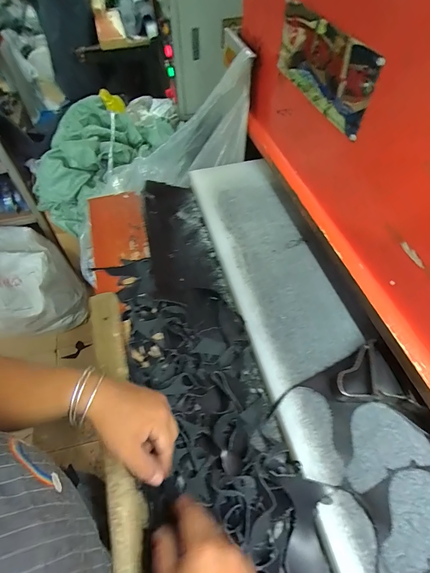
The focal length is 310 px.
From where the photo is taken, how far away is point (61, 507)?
0.806 ft

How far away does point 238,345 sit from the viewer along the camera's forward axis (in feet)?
1.723

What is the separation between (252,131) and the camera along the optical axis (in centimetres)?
74.2

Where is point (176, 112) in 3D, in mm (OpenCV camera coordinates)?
(-155, -704, 1269)

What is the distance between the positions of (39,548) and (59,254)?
1.536m

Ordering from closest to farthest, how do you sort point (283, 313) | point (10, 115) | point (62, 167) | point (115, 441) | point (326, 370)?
point (115, 441) → point (326, 370) → point (283, 313) → point (62, 167) → point (10, 115)

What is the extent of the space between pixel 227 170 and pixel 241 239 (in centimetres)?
22.2

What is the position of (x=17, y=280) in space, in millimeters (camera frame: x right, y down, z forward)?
(-826, -26, 1314)

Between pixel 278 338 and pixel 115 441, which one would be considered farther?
pixel 278 338

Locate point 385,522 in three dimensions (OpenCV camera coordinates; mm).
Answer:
(198, 274, 364)

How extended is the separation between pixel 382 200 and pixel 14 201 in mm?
1517

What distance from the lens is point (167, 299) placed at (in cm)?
55.0

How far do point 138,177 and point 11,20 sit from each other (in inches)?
73.65

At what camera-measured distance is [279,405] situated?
0.438 m

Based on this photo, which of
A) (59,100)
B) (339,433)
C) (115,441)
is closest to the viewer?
(115,441)

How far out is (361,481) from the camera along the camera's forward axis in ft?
1.271

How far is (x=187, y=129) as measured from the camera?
79.1 cm

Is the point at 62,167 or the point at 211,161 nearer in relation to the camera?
the point at 211,161

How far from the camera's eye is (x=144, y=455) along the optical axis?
33.9 centimetres

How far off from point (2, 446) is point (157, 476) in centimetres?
16.6

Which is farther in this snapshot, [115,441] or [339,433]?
[339,433]

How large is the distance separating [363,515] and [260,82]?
76.6 centimetres

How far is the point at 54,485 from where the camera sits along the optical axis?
254 mm
